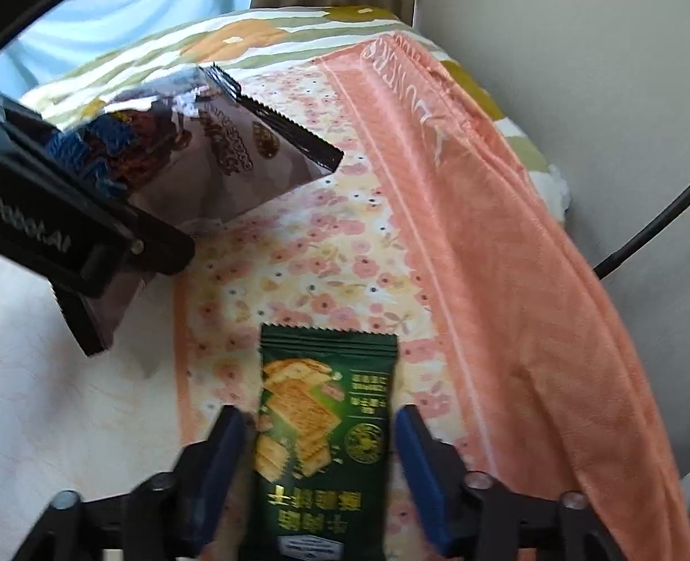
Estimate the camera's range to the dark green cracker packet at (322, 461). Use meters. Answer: ~0.104 m
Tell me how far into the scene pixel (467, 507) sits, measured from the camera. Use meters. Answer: ~0.066 m
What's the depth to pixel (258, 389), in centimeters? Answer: ~12.2 cm
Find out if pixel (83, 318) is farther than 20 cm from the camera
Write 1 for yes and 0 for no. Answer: 0
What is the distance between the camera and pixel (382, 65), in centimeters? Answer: ~23.6 cm
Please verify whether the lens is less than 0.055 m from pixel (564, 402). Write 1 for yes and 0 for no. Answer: 0
